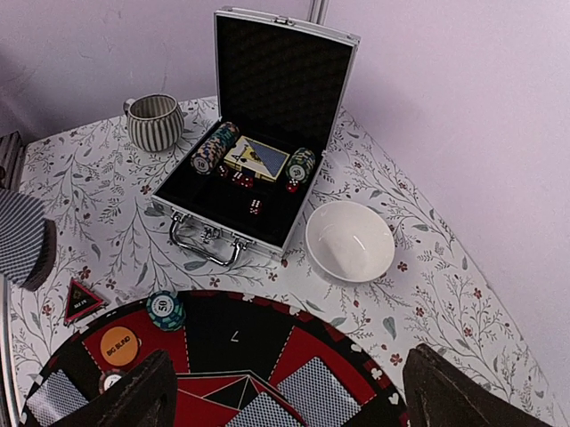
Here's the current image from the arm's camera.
Of the point at (316, 137) and the point at (207, 242), the one sitting further away is the point at (316, 137).
Seen from the camera, the point at (376, 120) lies at a depth of 58.9 cm.
The straight-line distance between the point at (140, 39) and the point at (376, 120) is 51.9 cm.
In this photo, of the point at (296, 299) and the point at (140, 39), the more distant one is the point at (140, 39).
The z-distance from the camera to the point at (533, 360) is 34.3 cm.
The distance from the camera to the point at (232, 189) is 45.7 cm.
